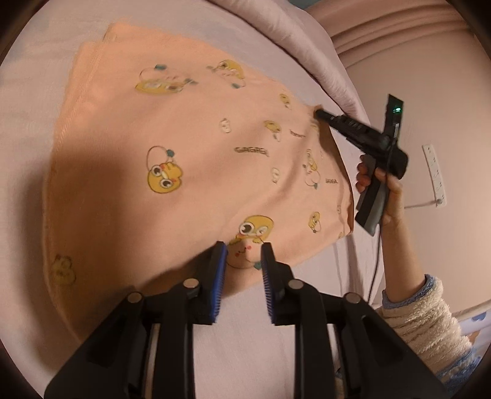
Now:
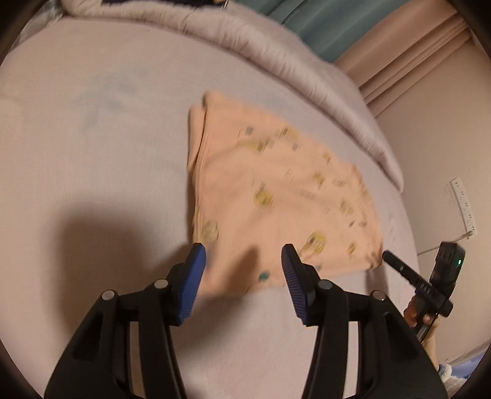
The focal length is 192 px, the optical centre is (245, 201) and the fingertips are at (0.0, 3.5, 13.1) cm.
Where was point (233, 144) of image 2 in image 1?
[128, 88]
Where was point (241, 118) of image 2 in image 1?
[154, 50]
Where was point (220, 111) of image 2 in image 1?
[121, 44]
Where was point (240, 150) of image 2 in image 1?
[139, 95]
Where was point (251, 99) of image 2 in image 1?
[181, 29]
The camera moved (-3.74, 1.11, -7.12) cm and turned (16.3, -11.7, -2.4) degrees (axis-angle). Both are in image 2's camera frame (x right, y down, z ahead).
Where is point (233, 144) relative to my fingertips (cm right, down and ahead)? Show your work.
Match in image 1: (128, 88)
Lens distortion: too large to triangulate
Depth ≈ 18.5 cm
Right of the camera ≈ -1.2 cm
Down from the camera ≈ -5.7 cm
Offset = (right, down, depth) - fingertips = (-1.2, -5.7, 18.5) - (0.0, 3.5, 13.1) = (-1.2, -9.2, 5.4) cm
Between the fingers? no
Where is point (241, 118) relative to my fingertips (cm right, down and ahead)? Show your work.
Match in image 1: (154, 50)
Lens distortion: too large to triangulate
Depth ≈ 21.4 cm
Right of the camera ≈ -0.4 cm
Down from the camera ≈ -10.0 cm
Offset = (right, down, depth) - fingertips = (-0.4, -10.0, 21.4) - (0.0, 3.5, 13.1) = (-0.4, -13.5, 8.3) cm
Between the fingers? no
